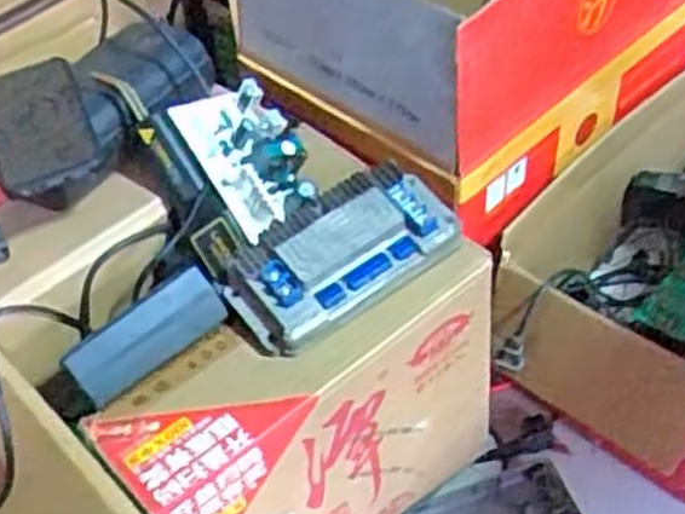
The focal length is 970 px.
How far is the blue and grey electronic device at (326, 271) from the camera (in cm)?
72.7
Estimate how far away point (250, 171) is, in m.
0.761
